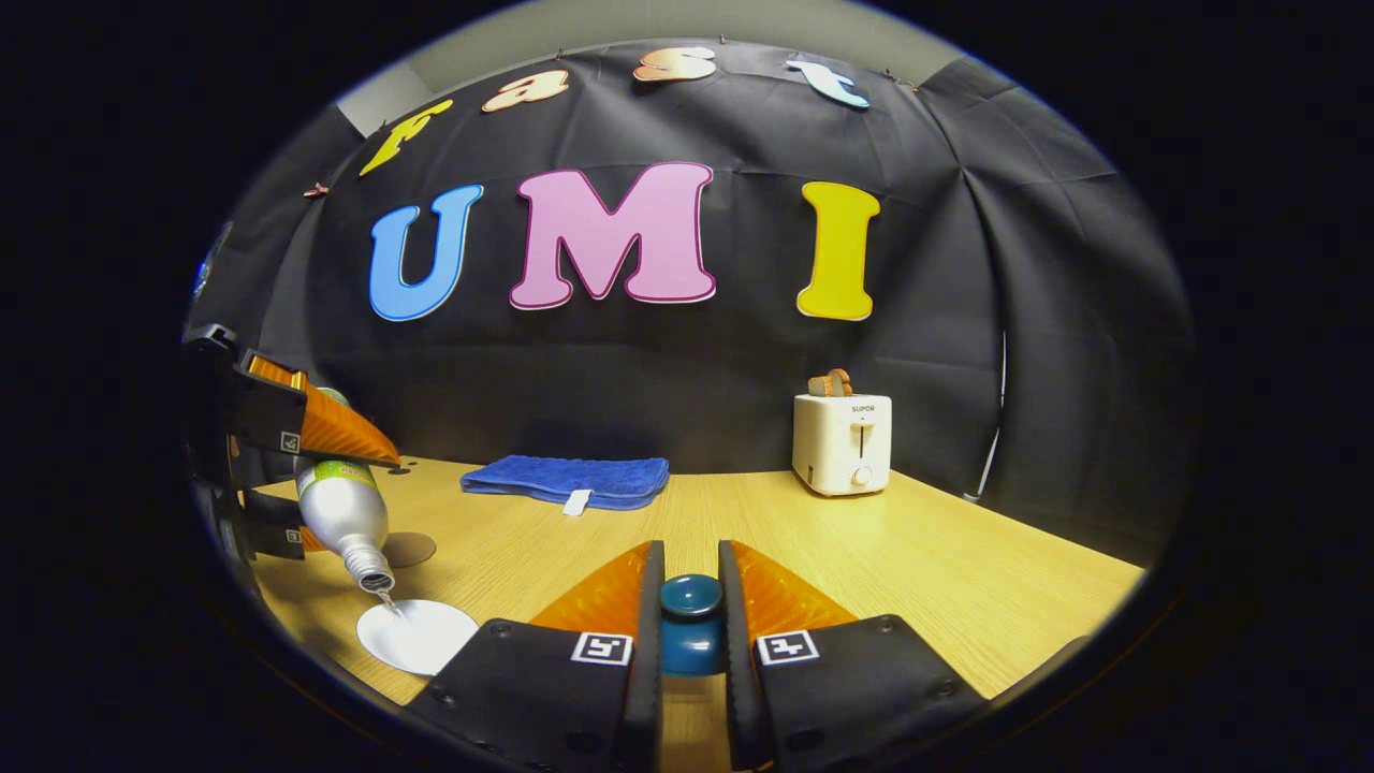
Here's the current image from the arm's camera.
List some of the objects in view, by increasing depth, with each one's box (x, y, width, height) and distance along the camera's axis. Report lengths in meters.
white toaster: [792, 394, 100, 102], 0.452 m
pink letter M: [510, 162, 205, 147], 0.527 m
blue towel: [461, 455, 208, 55], 0.527 m
yellow letter I: [796, 181, 84, 140], 0.558 m

